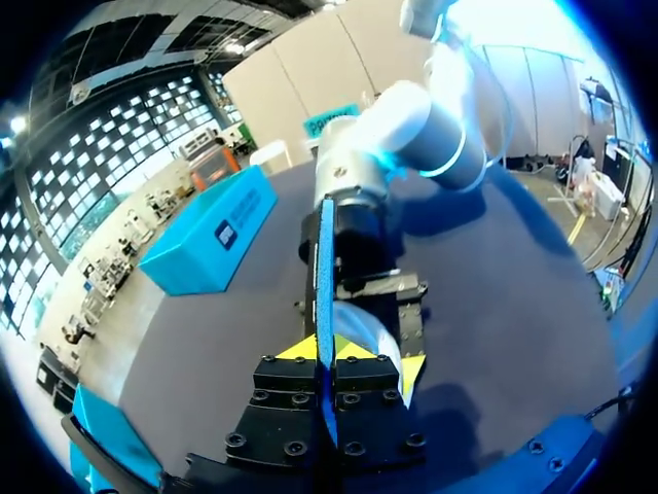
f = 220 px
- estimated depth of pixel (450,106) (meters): 0.224
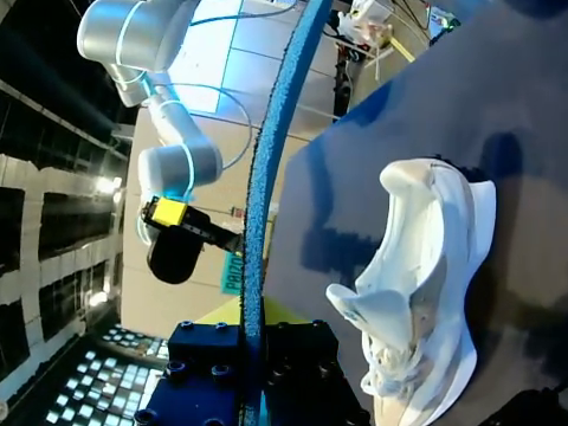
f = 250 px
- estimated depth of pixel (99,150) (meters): 4.421
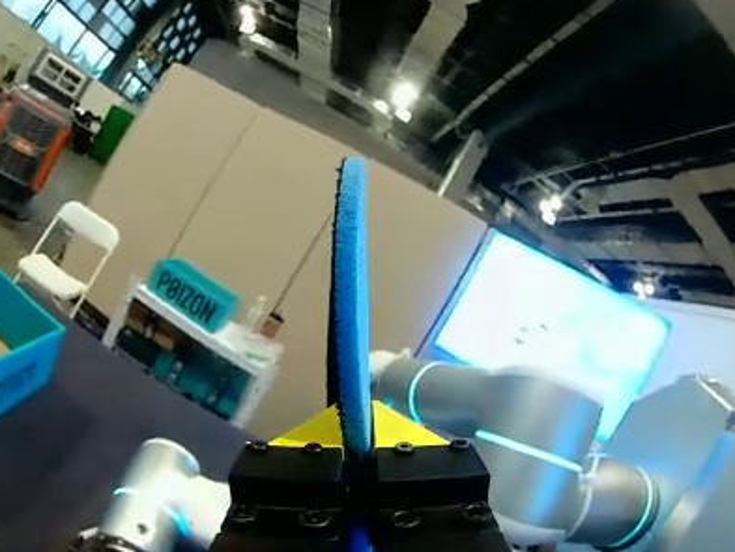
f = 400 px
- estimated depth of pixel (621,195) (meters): 5.334
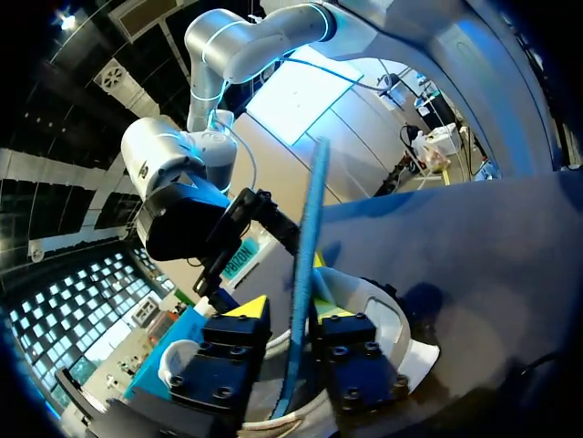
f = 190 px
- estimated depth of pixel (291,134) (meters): 1.728
